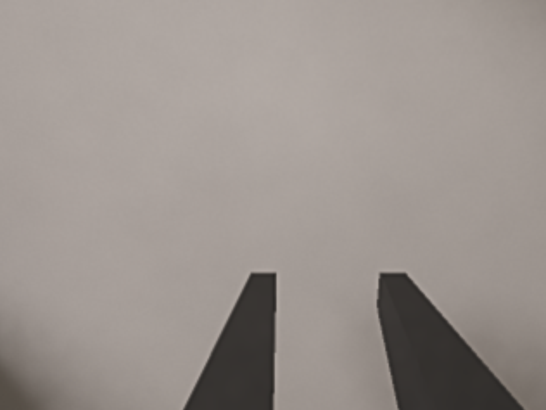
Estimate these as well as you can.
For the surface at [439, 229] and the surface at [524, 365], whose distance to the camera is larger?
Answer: The surface at [524, 365].
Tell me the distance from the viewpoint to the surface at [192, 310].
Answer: Roughly 146 mm.
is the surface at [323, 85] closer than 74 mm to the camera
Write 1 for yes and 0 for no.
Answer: 0
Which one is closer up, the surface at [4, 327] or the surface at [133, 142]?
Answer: The surface at [133, 142].
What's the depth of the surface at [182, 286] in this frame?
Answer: Roughly 142 mm.
